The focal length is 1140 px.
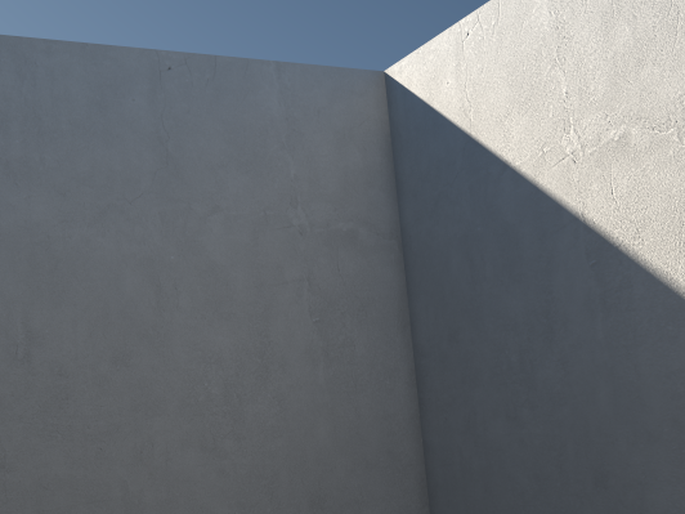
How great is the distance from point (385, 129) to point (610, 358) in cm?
193

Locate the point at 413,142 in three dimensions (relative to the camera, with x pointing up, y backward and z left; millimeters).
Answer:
(552, -5705, -348)

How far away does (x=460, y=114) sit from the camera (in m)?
5.38

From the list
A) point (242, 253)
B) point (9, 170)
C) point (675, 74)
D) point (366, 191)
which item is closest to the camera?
point (675, 74)

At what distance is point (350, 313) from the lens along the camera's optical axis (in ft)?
18.2

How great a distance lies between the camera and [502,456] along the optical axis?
5.06 meters

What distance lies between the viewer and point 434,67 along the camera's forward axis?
5559mm

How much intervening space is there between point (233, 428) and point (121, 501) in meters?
0.62

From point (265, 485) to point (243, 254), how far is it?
1.07 meters

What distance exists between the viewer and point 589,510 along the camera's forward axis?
4563 mm

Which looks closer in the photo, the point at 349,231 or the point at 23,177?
the point at 23,177

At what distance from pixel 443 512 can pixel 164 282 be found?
1.74 metres

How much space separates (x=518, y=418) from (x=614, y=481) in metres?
0.63

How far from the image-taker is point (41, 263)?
485 centimetres

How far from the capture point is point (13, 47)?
16.4ft

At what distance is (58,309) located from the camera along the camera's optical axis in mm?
4843

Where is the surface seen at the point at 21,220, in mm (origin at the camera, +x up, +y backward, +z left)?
(149, -4848, 1353)

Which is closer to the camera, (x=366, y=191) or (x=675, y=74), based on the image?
(x=675, y=74)

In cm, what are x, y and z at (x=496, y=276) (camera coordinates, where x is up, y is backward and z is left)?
(-9, -512, -69)

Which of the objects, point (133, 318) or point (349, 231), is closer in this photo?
point (133, 318)

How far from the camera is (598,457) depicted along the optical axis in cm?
453

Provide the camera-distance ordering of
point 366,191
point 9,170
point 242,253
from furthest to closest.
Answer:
point 366,191
point 242,253
point 9,170

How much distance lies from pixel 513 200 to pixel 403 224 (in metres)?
0.86
